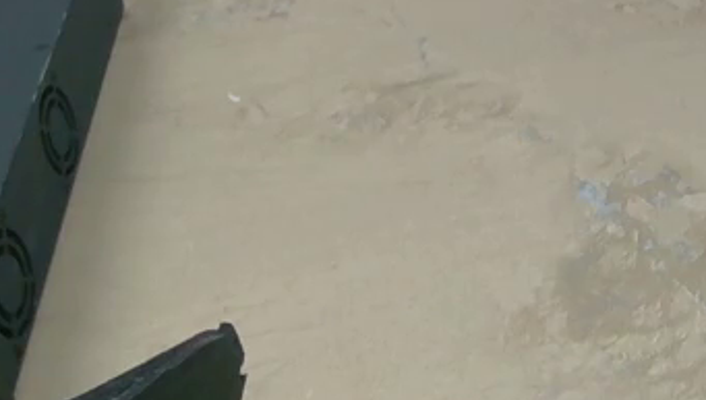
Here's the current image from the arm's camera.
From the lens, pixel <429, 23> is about 437 millimetres away.
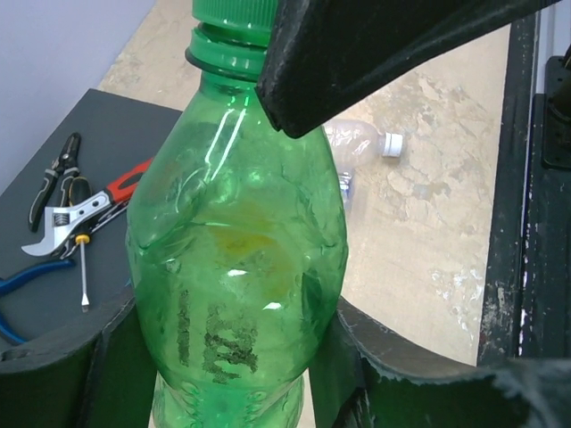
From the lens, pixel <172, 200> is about 90 millimetres away.
